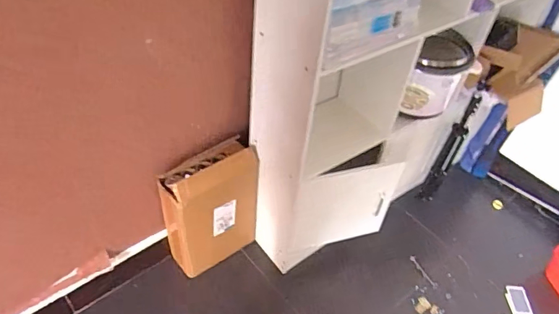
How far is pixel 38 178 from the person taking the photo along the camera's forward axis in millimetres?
973

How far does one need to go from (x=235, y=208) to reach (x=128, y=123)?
399 mm

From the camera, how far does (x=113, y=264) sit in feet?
4.110

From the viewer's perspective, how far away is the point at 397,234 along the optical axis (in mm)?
1535

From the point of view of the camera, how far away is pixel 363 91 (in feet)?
4.128

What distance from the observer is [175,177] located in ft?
3.838

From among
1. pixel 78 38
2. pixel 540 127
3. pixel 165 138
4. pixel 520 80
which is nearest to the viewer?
pixel 78 38

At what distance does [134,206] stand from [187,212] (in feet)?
0.487

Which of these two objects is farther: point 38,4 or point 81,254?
point 81,254

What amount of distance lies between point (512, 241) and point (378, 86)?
0.793 metres

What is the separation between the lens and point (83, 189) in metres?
1.058

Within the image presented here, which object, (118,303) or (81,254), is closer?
(81,254)

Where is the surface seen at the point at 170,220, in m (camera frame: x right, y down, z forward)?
(-0.323, 0.188, 1.290)

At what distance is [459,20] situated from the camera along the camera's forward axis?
3.484 feet

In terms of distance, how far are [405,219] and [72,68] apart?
3.951ft

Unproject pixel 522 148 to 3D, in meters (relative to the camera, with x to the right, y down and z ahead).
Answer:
(0.975, -0.036, 1.746)

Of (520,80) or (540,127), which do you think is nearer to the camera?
(520,80)

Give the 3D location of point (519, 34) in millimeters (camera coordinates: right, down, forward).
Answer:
(696, -356, 1265)

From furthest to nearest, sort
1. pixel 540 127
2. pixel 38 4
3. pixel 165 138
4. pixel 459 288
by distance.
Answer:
pixel 540 127
pixel 459 288
pixel 165 138
pixel 38 4

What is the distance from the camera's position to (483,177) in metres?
1.736

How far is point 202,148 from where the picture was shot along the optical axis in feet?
3.940

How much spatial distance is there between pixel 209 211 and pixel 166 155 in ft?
0.701

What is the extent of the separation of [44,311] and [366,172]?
0.953 meters
